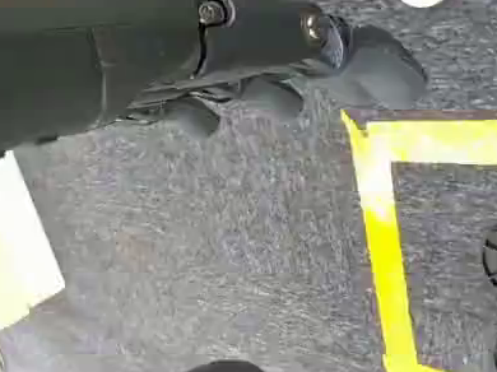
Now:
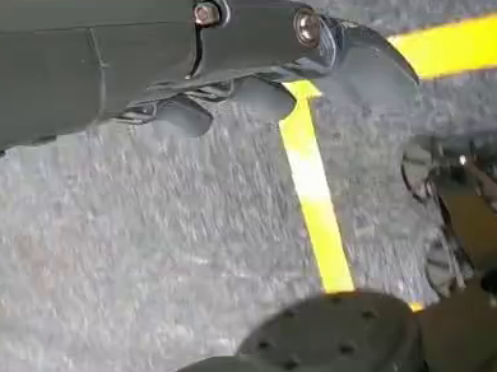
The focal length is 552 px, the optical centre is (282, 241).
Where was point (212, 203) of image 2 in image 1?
[280, 242]
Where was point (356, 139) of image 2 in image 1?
[437, 212]
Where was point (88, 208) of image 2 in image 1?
[158, 222]
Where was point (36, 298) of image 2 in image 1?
[101, 292]
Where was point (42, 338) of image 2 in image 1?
[103, 328]
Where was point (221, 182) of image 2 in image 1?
[291, 225]
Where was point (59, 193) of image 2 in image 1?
[131, 203]
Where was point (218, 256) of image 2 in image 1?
[280, 293]
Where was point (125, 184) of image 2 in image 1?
[196, 207]
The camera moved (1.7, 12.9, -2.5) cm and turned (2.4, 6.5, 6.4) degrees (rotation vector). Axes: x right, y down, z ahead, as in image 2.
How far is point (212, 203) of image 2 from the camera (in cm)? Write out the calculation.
Same point in image 1: (280, 242)
Lens distortion: small
Without the rotation = (280, 242) rotated by (-2.4, -6.5, -6.4) degrees = (219, 269)
Shift in y = 269 − 203 = 66 px
Pixels from centre = 269 − 241 = 28 px
Depth = (focal length × move down − pixels from centre × move ahead) / shift = (552 × 12.9 − 28 × (-2.5)) / 66 = (7120.8 − (-70)) / 66 = 7190.8 / 66 = 109.0 cm
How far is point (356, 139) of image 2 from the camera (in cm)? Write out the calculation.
Same point in image 1: (437, 212)
Lens distortion: small
Without the rotation = (437, 212) rotated by (-2.4, -6.5, -6.4) degrees = (368, 222)
Shift in y = 222 − 139 = 83 px
Pixels from centre = 222 − 241 = -19 px
Depth = (focal length × move down − pixels from centre × move ahead) / shift = (552 × 12.9 − (-19) × (-2.5)) / 83 = (7120.8 − 47.5) / 83 = 7073.3 / 83 = 85.2 cm
